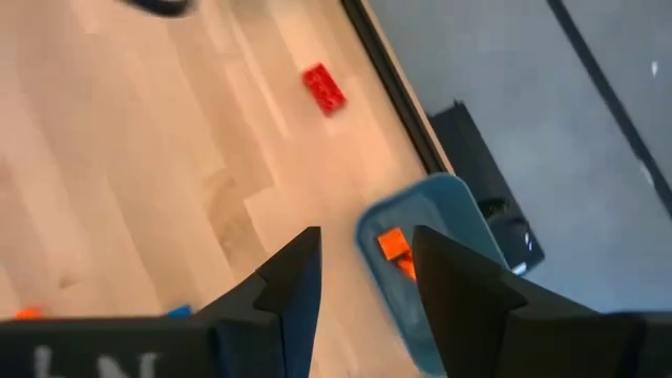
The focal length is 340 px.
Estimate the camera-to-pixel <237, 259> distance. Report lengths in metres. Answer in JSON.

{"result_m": 0.433}

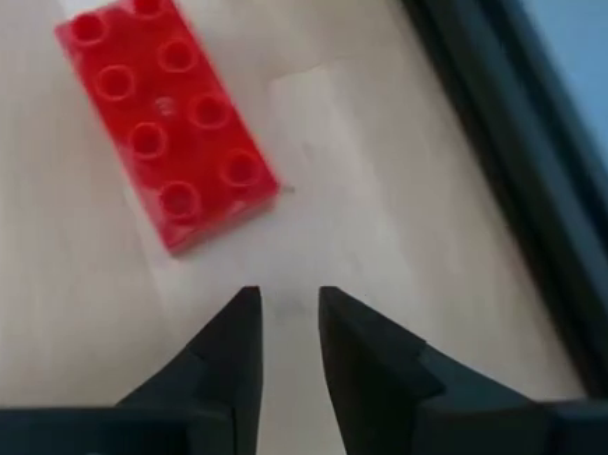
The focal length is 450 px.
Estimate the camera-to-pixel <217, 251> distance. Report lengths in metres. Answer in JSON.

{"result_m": 0.123}

